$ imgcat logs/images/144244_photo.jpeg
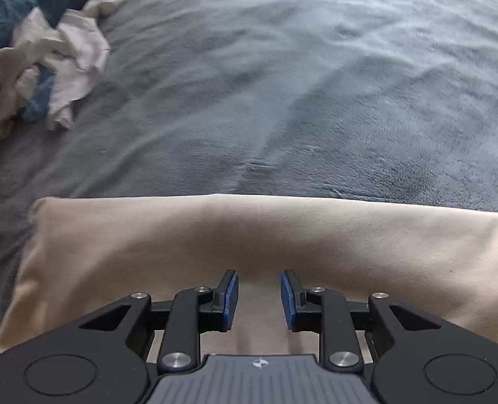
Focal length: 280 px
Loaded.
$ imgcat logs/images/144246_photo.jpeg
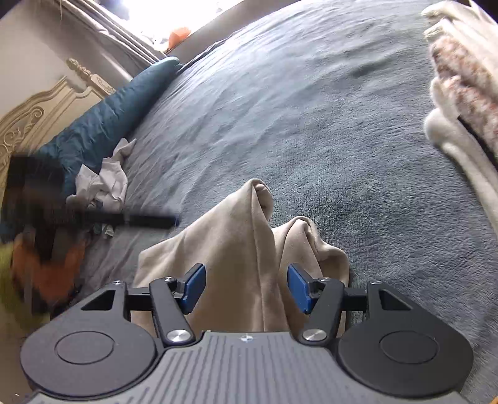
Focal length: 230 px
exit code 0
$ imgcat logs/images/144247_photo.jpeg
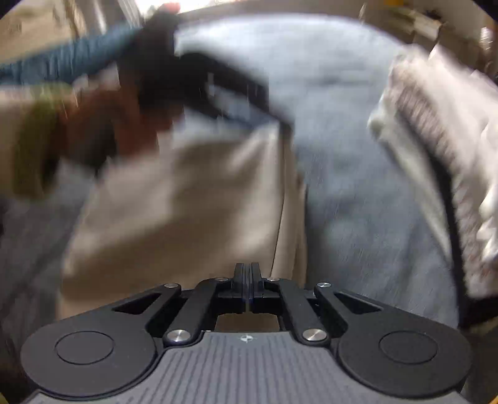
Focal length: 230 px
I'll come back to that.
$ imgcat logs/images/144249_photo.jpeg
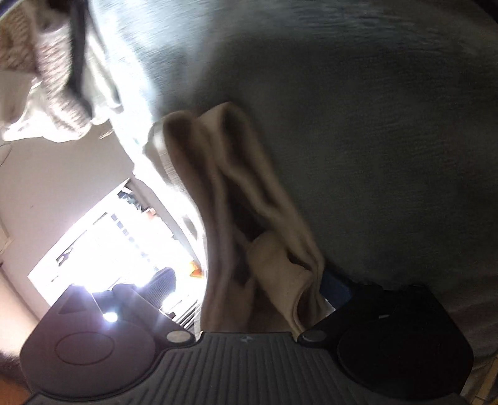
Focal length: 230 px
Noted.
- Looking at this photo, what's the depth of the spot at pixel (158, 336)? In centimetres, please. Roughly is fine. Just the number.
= 6
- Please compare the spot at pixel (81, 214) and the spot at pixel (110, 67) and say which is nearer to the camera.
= spot at pixel (110, 67)
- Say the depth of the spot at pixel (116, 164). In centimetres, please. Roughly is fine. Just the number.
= 196
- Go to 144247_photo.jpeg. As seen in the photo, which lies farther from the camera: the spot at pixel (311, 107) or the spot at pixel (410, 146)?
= spot at pixel (311, 107)
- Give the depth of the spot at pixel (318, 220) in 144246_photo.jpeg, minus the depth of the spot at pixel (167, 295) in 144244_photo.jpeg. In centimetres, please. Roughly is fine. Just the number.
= 6
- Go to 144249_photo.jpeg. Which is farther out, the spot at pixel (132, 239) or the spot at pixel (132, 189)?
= spot at pixel (132, 239)
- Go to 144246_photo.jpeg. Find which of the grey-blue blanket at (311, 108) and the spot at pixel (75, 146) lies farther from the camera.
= spot at pixel (75, 146)
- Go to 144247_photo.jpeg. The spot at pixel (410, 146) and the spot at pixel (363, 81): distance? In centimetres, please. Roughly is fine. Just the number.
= 29
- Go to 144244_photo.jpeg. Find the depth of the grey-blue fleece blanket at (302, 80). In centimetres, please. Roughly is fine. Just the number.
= 29
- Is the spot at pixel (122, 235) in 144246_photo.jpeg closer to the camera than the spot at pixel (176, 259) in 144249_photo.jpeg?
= yes
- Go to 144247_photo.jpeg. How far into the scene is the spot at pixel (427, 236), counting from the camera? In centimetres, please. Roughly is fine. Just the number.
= 21
